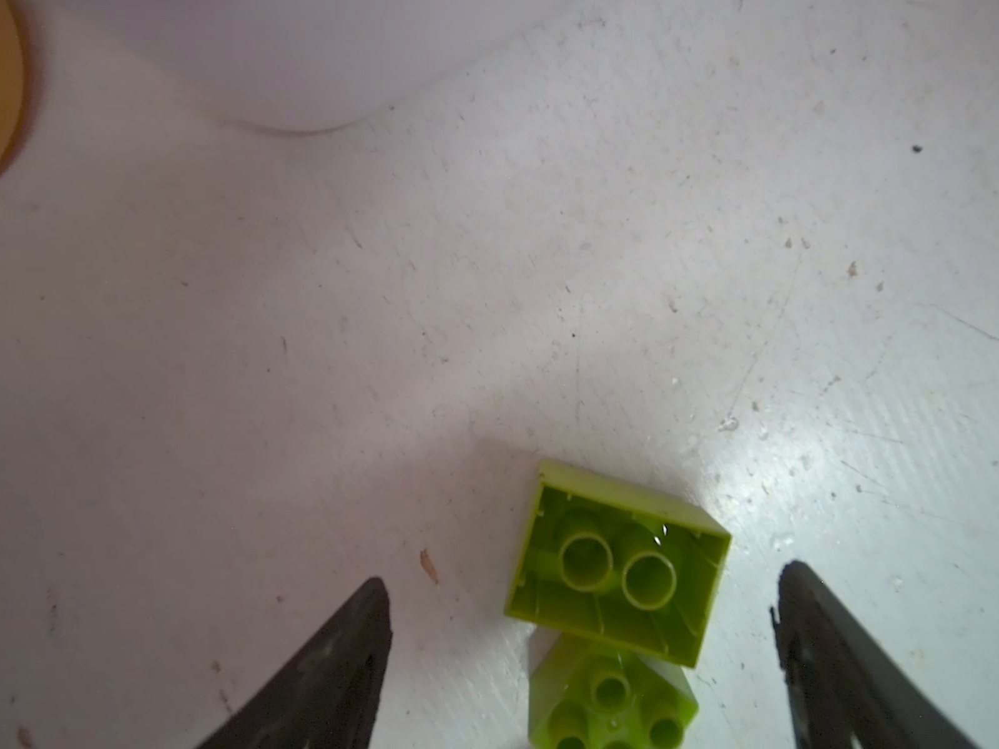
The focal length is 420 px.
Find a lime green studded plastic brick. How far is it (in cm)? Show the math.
Pixel: (622, 557)
Edges: (525, 537), (715, 591)
Size in pixels = √((715 - 525)² + (591 - 537)²) = 198 px
True size ≈ 4.7 cm
Depth = focal length × true size / size in pixels = 420 × 4.7 / 198 = 10.0 cm
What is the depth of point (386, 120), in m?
0.117
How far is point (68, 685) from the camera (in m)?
0.120
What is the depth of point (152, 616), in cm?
12.0
